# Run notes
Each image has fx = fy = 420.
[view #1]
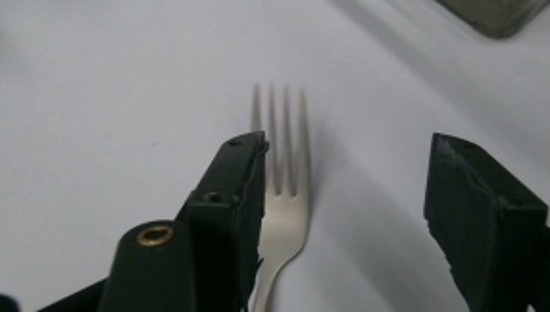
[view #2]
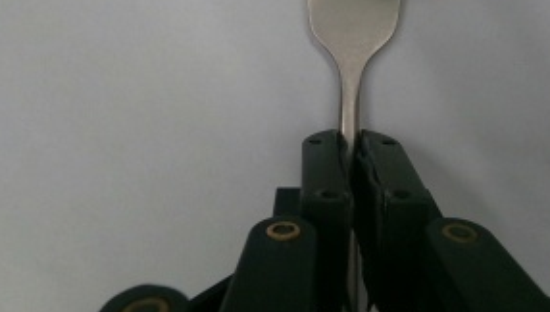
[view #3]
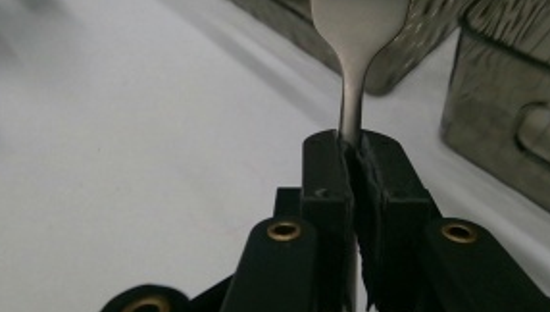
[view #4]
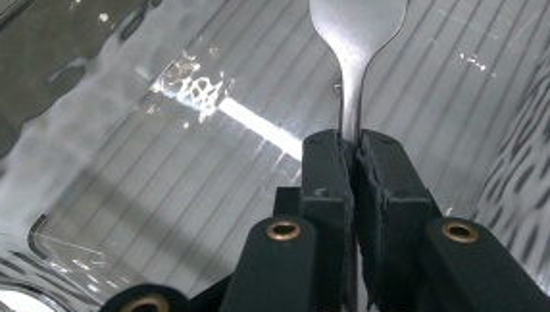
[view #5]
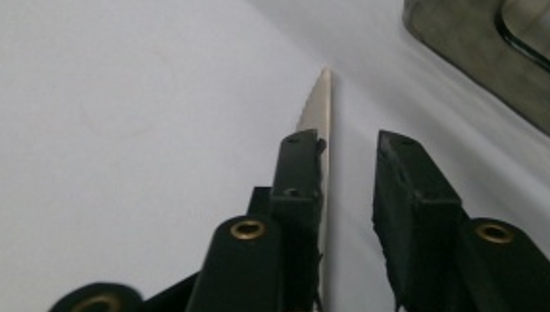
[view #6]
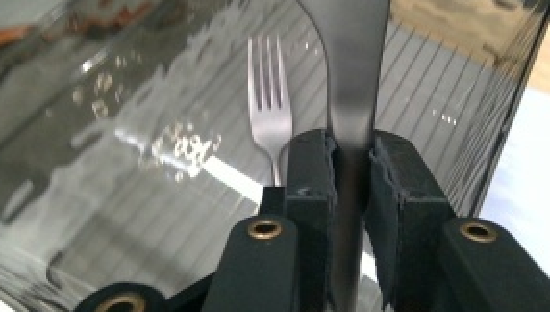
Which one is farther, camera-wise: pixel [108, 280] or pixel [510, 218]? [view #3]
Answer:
Pixel [108, 280]
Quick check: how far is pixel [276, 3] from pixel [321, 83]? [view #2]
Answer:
Approx. 2.5 centimetres
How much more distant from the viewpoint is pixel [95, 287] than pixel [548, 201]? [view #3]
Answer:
Approx. 3.6 centimetres
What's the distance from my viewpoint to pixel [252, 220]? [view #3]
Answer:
Approx. 20.1 centimetres
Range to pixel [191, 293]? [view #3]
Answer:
Approx. 19.1 centimetres
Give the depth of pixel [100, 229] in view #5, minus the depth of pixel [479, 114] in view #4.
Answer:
-2.6 centimetres
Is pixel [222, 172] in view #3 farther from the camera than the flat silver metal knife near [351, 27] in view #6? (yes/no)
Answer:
Yes
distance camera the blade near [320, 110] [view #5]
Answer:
Approx. 14.7 centimetres
